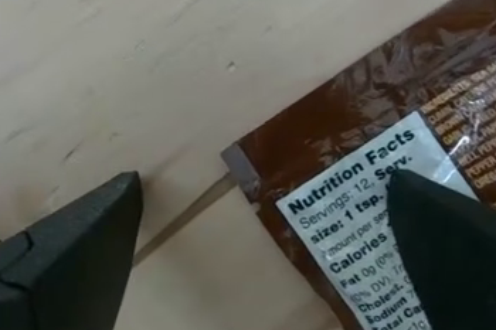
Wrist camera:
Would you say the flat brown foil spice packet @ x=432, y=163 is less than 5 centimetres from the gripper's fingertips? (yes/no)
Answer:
yes
